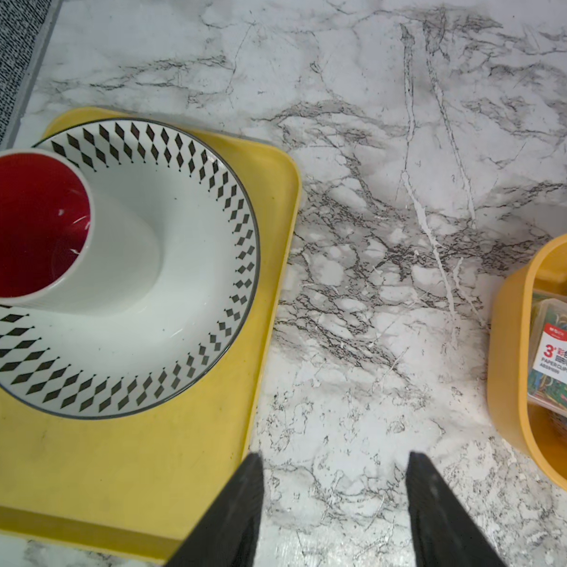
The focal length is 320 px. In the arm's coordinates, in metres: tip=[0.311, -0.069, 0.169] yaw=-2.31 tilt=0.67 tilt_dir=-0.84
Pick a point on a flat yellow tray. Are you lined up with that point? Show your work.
Flat yellow tray: at (88, 467)
Where the gripper would land if it went straight down: (315, 399)
Error right in the image ≈ -0.166 m
Error up in the image ≈ -0.042 m
Image right, in the arm's axes = (cos(yaw), sin(yaw)) = (cos(-2.31), sin(-2.31)) = (-0.674, -0.739)
Image up, in the arm's axes = (-sin(yaw), cos(yaw)) = (0.739, -0.674)
Move = error right * image right + error up * image up = -0.166 * (-0.674, -0.739) + (-0.042) * (0.739, -0.674) = (0.081, 0.151) m
Goal = tip + move = (0.311, -0.069) + (0.081, 0.151) = (0.392, 0.082) m
Length of the move = sqrt(0.081^2 + 0.151^2) = 0.171 m
Lined up (within 0.02 m)? 0.171 >= 0.02, so no
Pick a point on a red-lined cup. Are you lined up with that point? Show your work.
Red-lined cup: at (14, 226)
Where the gripper would land if it went straight down: (315, 399)
Error right in the image ≈ -0.191 m
Error up in the image ≈ 0.107 m
Image right, in the arm's axes = (cos(yaw), sin(yaw)) = (cos(-2.31), sin(-2.31)) = (-0.674, -0.739)
Image up, in the arm's axes = (-sin(yaw), cos(yaw)) = (0.739, -0.674)
Move = error right * image right + error up * image up = -0.191 * (-0.674, -0.739) + 0.107 * (0.739, -0.674) = (0.208, 0.069) m
Goal = tip + move = (0.311, -0.069) + (0.208, 0.069) = (0.519, 0.000) m
Length of the move = sqrt(0.208^2 + 0.069^2) = 0.219 m
Lined up (within 0.02 m)? 0.219 >= 0.02, so no
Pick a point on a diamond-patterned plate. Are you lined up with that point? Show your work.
Diamond-patterned plate: at (186, 294)
Where the gripper would land if it went straight down: (315, 399)
Error right in the image ≈ -0.101 m
Error up in the image ≈ 0.075 m
Image right, in the arm's axes = (cos(yaw), sin(yaw)) = (cos(-2.31), sin(-2.31)) = (-0.674, -0.739)
Image up, in the arm's axes = (-sin(yaw), cos(yaw)) = (0.739, -0.674)
Move = error right * image right + error up * image up = -0.101 * (-0.674, -0.739) + 0.075 * (0.739, -0.674) = (0.123, 0.024) m
Goal = tip + move = (0.311, -0.069) + (0.123, 0.024) = (0.434, -0.045) m
Length of the move = sqrt(0.123^2 + 0.024^2) = 0.125 m
Lined up (within 0.02 m)? 0.125 >= 0.02, so no
